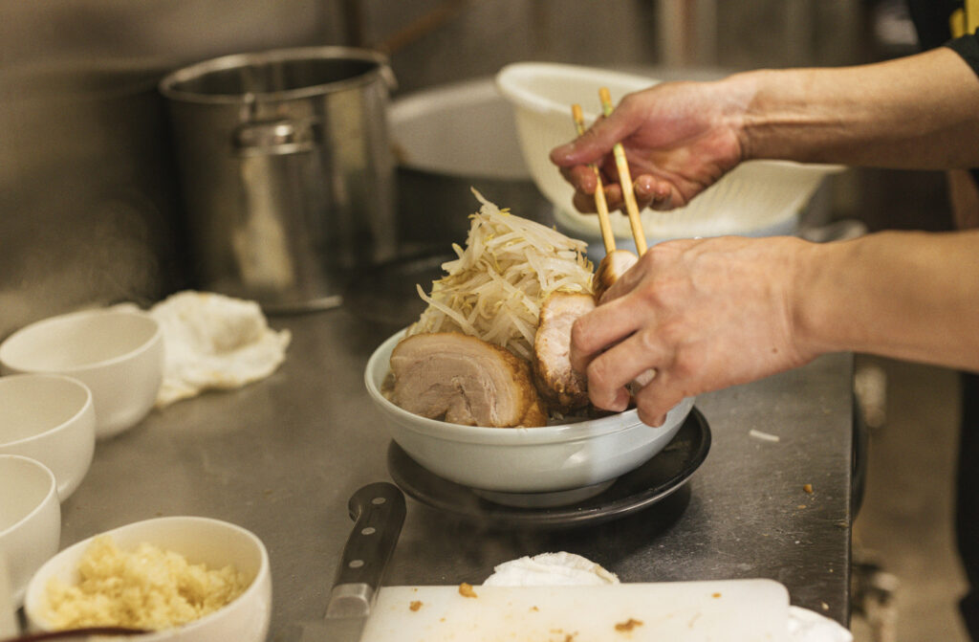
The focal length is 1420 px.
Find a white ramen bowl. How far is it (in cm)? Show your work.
Position in the image: (523, 445)
Endpoints: (388, 428), (655, 453)
Span in the image = √((655 - 388)² + (453 - 428)²) = 268 px
Actual span ≈ 16.9 cm
Depth = focal length · actual span / span in the image = 1420 · 16.9 / 268 = 89.5 cm
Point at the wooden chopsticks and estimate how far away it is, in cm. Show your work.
Position in the image: (621, 182)
Endpoints: (598, 91), (638, 254)
Span in the image = √((638 - 598)² + (254 - 91)²) = 168 px
Actual span ≈ 12.3 cm
Depth = focal length · actual span / span in the image = 1420 · 12.3 / 168 = 104.0 cm
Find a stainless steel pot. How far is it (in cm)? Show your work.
Position in the image: (285, 170)
Endpoints: (281, 49), (291, 310)
Span in the image = √((291 - 281)² + (310 - 49)²) = 261 px
Actual span ≈ 23.3 cm
Depth = focal length · actual span / span in the image = 1420 · 23.3 / 261 = 126.8 cm
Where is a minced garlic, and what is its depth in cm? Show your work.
Position in the image: (139, 588)
Endpoints: (47, 594), (249, 583)
Span in the image = √((249 - 47)² + (594 - 583)²) = 202 px
Actual span ≈ 11.5 cm
Depth = focal length · actual span / span in the image = 1420 · 11.5 / 202 = 80.8 cm
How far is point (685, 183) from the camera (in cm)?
117.6
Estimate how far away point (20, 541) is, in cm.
82.8
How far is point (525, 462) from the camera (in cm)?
88.7
